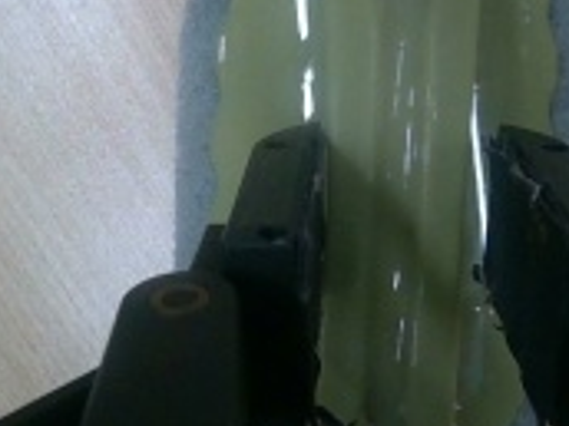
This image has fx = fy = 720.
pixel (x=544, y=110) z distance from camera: 11.1 centimetres
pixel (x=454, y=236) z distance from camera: 10.2 centimetres
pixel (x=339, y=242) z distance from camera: 10.3 centimetres
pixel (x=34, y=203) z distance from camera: 16.4 centimetres
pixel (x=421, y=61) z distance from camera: 11.6 centimetres
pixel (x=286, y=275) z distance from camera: 7.7 centimetres
